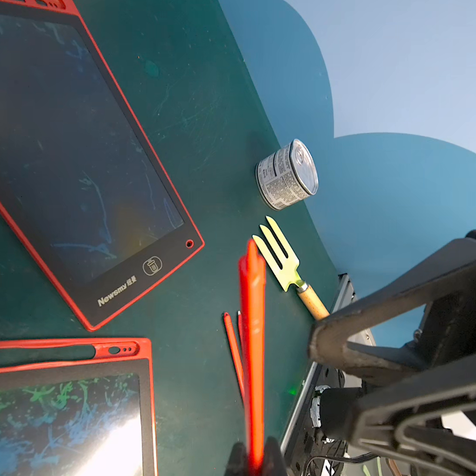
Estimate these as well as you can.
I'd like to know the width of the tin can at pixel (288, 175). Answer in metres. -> around 0.089 metres
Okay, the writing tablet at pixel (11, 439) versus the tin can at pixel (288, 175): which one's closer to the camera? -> the writing tablet
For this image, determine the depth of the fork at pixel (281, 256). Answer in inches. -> around 16.1 inches
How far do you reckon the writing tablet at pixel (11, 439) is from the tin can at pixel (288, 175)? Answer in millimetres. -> around 353 millimetres
